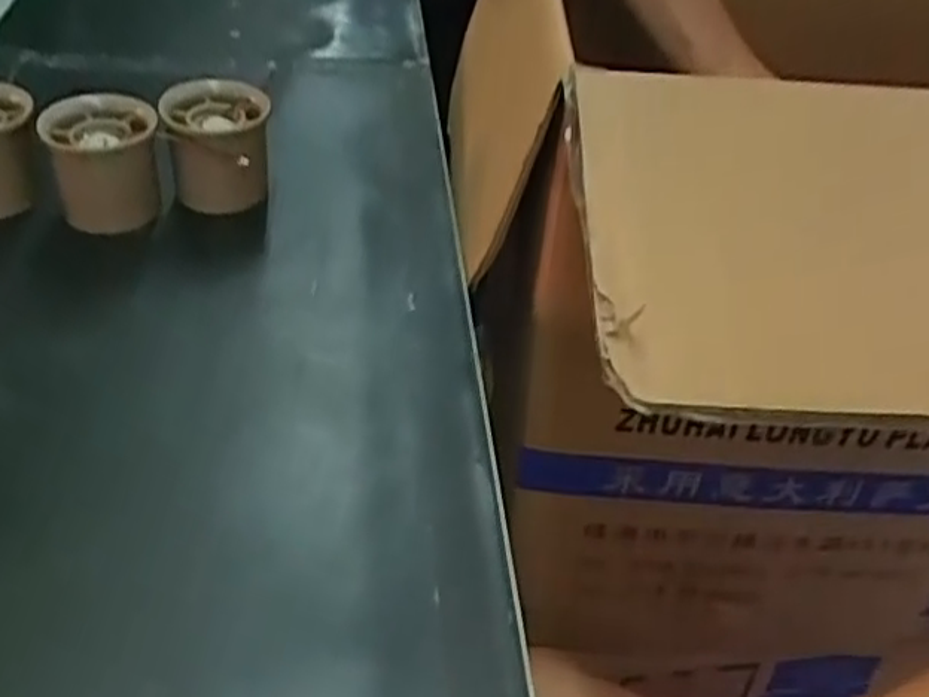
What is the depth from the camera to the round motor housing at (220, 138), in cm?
50.7
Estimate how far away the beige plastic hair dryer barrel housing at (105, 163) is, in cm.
49.1
